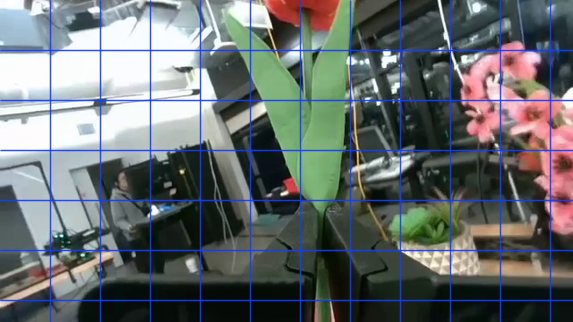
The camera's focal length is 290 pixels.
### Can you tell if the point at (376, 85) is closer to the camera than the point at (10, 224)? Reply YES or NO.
NO

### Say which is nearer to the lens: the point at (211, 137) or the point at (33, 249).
The point at (33, 249)

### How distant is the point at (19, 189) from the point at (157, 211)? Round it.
4 feet

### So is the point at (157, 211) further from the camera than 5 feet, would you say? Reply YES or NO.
YES

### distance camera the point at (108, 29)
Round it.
9 feet

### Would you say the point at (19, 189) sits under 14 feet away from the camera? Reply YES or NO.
YES

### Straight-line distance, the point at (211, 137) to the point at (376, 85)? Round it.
9 feet

